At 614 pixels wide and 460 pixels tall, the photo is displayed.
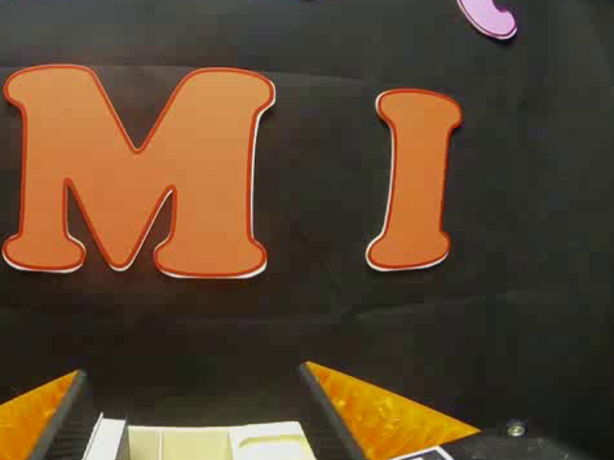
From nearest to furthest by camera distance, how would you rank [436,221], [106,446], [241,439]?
[106,446] → [241,439] → [436,221]

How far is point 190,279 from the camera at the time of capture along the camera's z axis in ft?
1.667

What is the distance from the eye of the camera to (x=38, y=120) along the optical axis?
407 millimetres

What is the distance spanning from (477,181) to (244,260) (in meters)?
0.389

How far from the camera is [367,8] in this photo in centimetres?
54.7

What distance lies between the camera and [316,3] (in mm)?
521

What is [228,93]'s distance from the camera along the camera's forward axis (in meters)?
0.473

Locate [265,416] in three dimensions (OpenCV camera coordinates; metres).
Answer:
(-0.043, 0.337, 0.601)

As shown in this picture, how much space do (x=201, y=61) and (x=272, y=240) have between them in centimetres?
27.6

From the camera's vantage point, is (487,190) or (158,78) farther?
(487,190)

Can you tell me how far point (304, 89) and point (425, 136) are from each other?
196 millimetres

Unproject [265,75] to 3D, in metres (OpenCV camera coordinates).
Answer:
(-0.044, -0.222, 0.494)

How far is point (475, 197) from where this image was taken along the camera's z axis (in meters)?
0.623

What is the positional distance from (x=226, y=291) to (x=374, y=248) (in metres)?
0.210

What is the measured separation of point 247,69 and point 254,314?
365 mm

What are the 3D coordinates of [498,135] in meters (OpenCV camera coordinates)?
(0.334, -0.163, 0.631)

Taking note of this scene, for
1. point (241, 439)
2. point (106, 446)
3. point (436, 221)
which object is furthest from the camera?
point (436, 221)

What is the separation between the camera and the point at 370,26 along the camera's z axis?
1.794ft

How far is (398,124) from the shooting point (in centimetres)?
55.9

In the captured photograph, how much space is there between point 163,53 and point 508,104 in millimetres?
574

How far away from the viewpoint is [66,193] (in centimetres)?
43.6

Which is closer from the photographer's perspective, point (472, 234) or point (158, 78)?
point (158, 78)
